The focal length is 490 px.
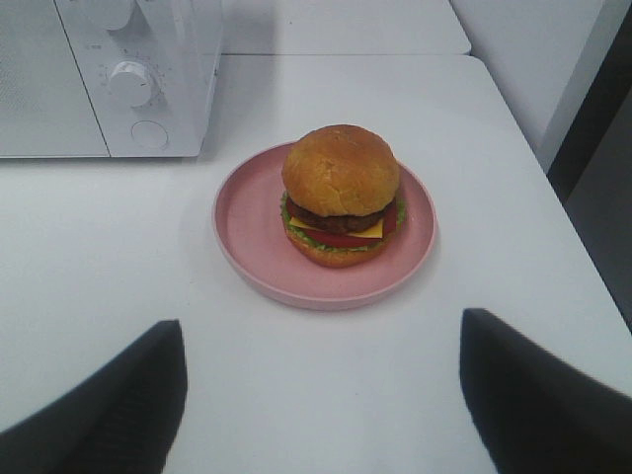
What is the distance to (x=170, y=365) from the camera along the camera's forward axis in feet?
0.348

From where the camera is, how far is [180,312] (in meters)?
0.408

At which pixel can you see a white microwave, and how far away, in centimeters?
(99, 68), 44.4 centimeters

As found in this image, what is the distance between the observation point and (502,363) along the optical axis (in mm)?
98

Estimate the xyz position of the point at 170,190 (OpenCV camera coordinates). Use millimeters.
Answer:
(-150, -29, 508)

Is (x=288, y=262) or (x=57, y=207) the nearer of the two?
(x=288, y=262)

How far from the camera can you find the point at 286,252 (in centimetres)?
44.5

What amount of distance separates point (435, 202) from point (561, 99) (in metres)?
0.183

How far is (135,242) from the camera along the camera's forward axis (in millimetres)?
459

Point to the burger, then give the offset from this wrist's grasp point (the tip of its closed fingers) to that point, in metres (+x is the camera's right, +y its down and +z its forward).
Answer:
[342, 195], offset (0.020, -0.050, 0.272)

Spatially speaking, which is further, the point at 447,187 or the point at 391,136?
the point at 391,136

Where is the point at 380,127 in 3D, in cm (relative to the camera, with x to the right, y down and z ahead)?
(7.7, -10.8, 59.0)

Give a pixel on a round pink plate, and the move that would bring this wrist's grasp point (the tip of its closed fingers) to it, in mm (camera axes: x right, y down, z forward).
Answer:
[253,231], offset (-59, -19, 341)

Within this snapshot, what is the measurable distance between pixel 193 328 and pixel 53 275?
13.9cm

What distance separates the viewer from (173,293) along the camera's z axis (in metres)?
0.421

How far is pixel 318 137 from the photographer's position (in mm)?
412

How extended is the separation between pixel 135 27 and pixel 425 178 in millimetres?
314

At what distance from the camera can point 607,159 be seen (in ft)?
3.499

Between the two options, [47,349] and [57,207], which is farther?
[57,207]

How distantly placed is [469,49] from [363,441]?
0.586m
